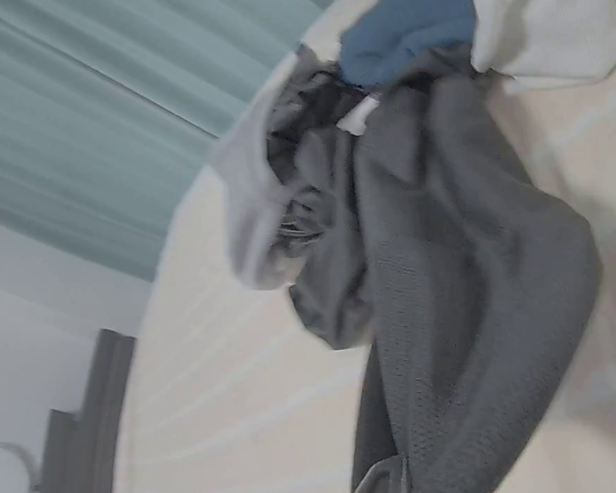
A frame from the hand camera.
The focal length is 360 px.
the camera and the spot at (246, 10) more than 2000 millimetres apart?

No

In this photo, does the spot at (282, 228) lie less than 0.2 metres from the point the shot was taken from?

No

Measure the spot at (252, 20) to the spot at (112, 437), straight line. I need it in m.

Around 2.56 metres

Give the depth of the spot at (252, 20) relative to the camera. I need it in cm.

Around 133 centimetres

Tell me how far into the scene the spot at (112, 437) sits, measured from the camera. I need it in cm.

Around 222 centimetres

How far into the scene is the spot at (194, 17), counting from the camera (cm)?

Around 133 centimetres

